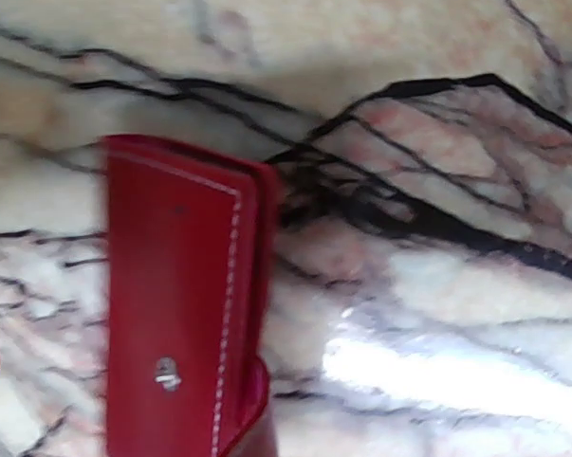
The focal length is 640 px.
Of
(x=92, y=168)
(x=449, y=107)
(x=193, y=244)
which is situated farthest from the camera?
(x=92, y=168)

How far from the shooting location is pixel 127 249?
0.527ft

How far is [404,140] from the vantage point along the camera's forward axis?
0.537 ft

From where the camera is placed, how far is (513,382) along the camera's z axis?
16.9 cm

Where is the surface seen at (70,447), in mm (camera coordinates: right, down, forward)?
(-77, 83, 216)

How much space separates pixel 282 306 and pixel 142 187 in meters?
0.055

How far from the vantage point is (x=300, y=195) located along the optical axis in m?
0.174

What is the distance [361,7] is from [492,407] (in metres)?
0.117

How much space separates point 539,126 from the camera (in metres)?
0.154

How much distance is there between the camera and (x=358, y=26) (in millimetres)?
160

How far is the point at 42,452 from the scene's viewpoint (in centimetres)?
22.1

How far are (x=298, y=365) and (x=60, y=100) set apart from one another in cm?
10.9

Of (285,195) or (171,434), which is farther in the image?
(285,195)

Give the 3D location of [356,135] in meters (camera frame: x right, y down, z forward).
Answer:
(0.019, -0.024, 0.167)

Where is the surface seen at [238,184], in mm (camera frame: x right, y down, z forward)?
(-9, -9, 127)

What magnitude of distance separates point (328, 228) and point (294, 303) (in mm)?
24

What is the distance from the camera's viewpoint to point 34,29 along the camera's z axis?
0.185 metres

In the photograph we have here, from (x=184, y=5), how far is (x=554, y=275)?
12.7cm

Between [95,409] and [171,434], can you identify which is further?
[95,409]

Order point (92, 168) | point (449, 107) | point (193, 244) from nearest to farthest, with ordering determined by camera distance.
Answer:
1. point (193, 244)
2. point (449, 107)
3. point (92, 168)

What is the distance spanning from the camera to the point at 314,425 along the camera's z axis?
18.8 centimetres

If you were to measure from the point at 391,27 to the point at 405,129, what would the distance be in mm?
27
